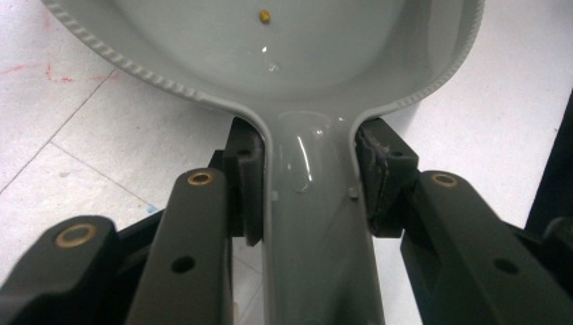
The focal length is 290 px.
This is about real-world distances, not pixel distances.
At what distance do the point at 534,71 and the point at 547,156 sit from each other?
0.167ft

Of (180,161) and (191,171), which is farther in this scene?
(180,161)

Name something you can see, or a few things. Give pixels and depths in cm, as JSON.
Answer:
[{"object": "small yellowish crumb", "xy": [265, 15], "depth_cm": 11.9}]

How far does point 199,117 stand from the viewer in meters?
0.118

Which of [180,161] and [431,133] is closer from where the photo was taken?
[180,161]

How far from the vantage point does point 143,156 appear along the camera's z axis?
0.110m

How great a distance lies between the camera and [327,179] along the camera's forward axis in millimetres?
87

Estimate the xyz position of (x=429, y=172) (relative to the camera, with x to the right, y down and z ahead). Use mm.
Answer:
(39, 3, 80)

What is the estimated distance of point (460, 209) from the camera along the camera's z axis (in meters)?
0.067

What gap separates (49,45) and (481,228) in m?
0.149

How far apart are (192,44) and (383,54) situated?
8.0cm

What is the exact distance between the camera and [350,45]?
129mm

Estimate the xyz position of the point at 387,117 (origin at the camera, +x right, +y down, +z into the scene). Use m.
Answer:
(0.048, -0.022, 0.140)

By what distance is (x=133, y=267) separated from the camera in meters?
0.063

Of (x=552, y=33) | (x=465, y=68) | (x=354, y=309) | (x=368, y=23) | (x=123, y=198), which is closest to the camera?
(x=354, y=309)

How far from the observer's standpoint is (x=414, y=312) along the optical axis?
127 mm

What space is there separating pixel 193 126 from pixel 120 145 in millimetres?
27

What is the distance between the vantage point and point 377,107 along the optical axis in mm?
99
